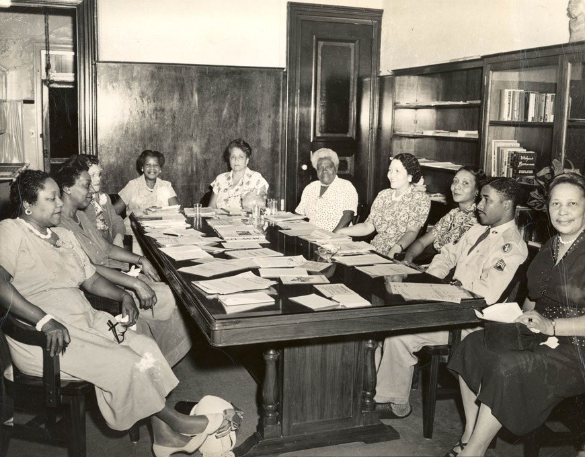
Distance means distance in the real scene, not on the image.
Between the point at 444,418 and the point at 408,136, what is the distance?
387cm

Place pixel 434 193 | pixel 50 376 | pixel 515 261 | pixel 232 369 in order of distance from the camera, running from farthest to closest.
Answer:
pixel 434 193
pixel 232 369
pixel 515 261
pixel 50 376

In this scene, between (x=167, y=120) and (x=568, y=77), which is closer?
(x=568, y=77)

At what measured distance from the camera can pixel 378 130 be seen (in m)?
6.79

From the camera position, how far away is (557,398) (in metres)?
2.25

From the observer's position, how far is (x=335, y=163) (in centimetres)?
468

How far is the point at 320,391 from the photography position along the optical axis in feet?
8.30

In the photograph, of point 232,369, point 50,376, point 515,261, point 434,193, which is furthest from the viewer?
point 434,193

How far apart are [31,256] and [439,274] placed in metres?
2.03

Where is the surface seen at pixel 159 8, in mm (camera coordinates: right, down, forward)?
(-1375, -2277, 6031)

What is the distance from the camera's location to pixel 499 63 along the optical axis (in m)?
4.56

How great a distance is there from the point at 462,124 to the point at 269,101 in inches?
84.3

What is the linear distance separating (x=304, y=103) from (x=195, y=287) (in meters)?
4.61

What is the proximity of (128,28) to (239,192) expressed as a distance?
2.35 m

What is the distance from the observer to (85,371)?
2289 mm

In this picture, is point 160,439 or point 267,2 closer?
point 160,439

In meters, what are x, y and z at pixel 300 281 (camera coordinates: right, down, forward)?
(0.04, 0.23, 2.49)

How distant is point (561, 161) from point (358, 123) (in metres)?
3.21

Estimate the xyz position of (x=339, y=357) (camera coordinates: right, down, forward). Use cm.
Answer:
(21, 56, 254)

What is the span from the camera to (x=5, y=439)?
242 centimetres

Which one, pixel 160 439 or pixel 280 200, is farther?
pixel 280 200

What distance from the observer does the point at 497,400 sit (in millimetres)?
2246

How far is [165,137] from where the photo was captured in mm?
6223
